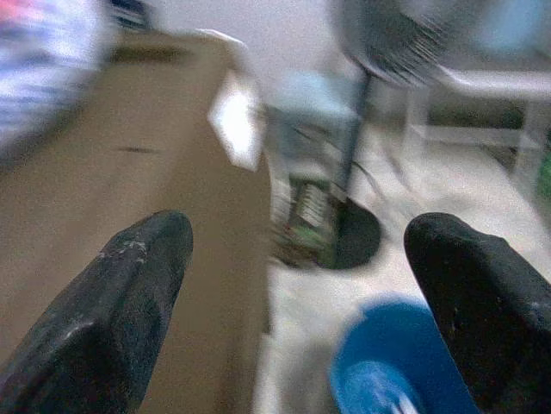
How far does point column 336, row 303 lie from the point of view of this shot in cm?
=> Looks like 90.0 centimetres.
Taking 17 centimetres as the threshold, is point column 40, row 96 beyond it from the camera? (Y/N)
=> Y.
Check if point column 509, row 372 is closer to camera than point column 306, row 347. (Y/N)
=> Y.
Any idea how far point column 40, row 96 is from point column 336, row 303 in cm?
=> Straight line: 81.1 centimetres.
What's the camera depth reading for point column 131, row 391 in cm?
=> The depth is 6.6 centimetres.
